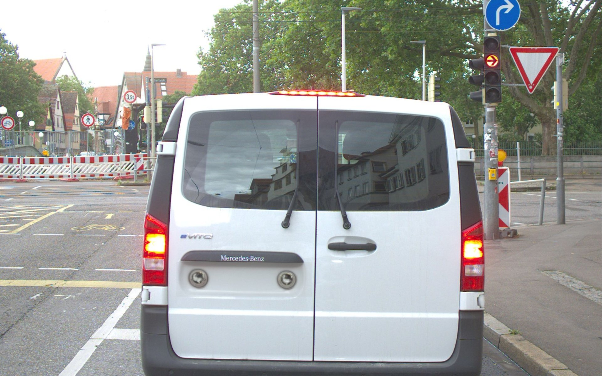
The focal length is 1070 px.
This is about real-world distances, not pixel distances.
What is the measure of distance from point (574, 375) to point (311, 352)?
2524 millimetres

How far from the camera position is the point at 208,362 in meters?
5.46

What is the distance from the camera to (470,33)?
4792 cm

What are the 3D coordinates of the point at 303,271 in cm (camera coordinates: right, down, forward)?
(2, 44, 545)

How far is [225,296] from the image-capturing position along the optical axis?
5.44 metres

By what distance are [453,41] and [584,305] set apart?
1567 inches

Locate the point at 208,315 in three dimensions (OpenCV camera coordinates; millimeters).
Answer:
(-462, 661, 5450)

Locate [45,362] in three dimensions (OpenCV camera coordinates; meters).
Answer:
(-1.87, 1.31, 7.91)

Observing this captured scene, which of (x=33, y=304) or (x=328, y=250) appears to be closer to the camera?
(x=328, y=250)

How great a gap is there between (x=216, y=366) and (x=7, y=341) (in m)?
3.82

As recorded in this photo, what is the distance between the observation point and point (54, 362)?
7.89 m

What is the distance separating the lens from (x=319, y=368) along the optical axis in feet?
17.9

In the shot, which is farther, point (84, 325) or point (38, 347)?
point (84, 325)

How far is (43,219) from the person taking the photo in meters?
21.4

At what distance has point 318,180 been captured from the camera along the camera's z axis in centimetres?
549

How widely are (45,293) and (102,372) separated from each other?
13.2 ft

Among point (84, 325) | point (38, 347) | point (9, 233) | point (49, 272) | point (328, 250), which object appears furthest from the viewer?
point (9, 233)

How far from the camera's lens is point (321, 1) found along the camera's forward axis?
4479 centimetres

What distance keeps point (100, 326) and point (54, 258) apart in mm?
5370

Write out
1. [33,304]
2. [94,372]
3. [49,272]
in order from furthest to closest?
1. [49,272]
2. [33,304]
3. [94,372]

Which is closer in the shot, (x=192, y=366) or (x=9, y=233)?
(x=192, y=366)

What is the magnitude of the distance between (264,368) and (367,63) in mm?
45126

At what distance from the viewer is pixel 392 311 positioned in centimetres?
545
